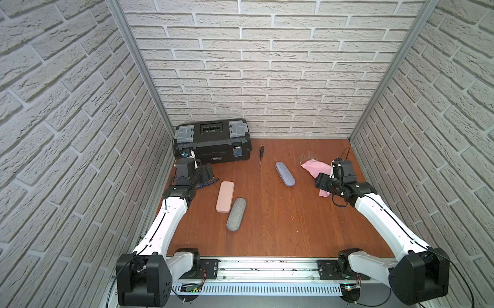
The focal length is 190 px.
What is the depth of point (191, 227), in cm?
87.2
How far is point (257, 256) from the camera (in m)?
0.797
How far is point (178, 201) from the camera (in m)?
0.544
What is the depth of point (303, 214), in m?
0.909
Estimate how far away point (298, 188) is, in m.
0.999
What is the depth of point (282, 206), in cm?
93.5
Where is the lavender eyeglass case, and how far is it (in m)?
(281, 168), 1.037 m
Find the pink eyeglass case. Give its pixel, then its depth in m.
(225, 199), 0.924 m
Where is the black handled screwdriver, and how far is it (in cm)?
(261, 148), 114.8 cm
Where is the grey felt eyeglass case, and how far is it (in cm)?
(234, 222), 84.4 cm
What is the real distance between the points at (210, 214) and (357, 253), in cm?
62.9
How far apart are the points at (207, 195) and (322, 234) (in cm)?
58.7
